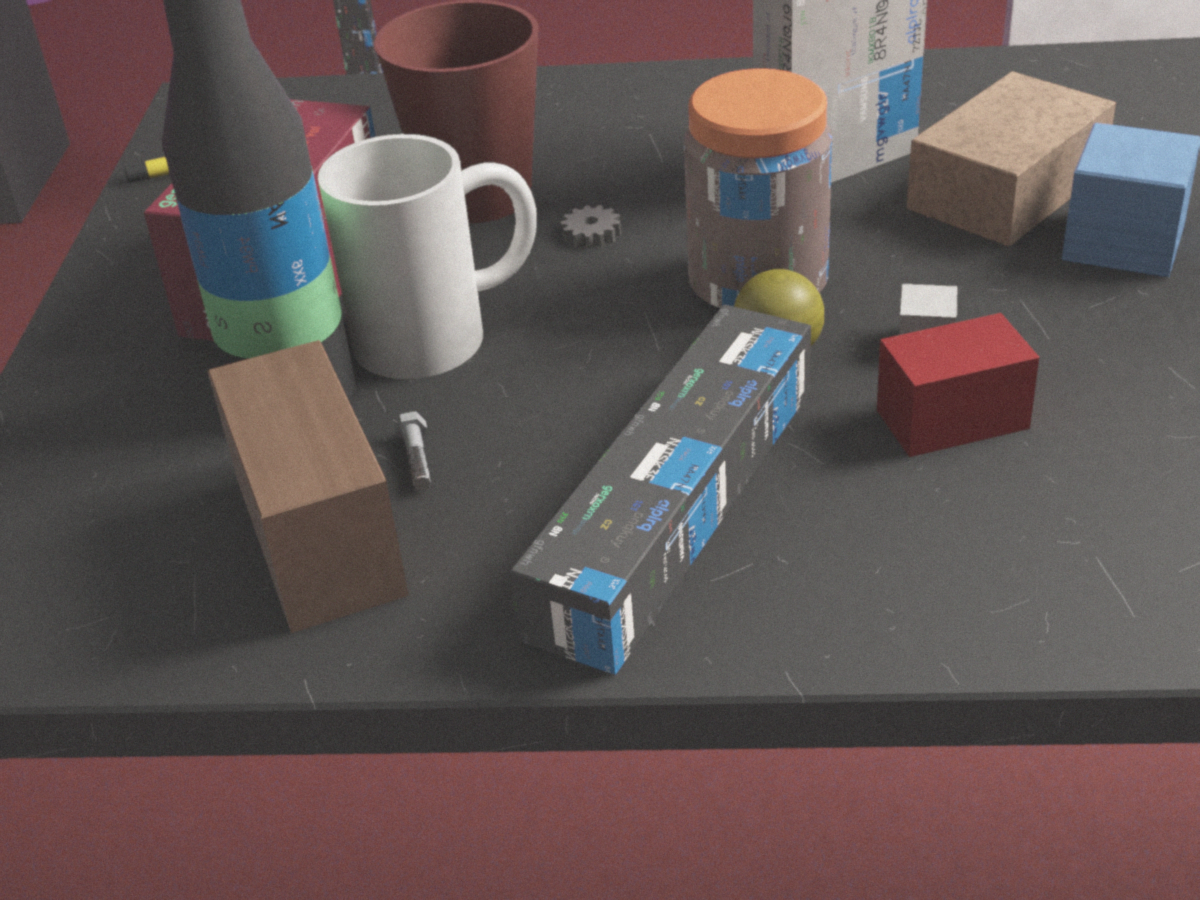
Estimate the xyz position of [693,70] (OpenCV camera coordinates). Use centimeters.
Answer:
(5.9, -23.9, 100.6)

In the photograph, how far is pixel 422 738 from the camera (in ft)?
2.028

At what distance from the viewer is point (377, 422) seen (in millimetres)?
745

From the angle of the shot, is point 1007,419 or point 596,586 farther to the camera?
point 1007,419

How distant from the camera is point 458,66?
2.922ft

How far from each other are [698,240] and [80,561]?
1.059ft

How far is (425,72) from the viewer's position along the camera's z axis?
2.659 ft

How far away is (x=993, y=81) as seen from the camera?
3.176 feet

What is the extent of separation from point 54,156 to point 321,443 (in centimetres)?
234.2

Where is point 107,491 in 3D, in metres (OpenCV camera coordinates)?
(-0.222, 0.019, 0.718)

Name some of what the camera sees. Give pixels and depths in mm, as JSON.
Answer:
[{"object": "bolt", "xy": [412, 439], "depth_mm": 717}, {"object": "block", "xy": [956, 384], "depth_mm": 681}]

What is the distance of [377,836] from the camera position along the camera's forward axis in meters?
1.613

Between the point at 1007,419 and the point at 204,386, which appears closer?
the point at 1007,419

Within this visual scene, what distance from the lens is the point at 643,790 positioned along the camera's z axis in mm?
1636

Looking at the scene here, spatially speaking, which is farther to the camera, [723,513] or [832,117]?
[832,117]

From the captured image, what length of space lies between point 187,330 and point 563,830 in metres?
0.929

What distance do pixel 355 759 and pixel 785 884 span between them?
474 mm

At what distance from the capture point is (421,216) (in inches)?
28.27
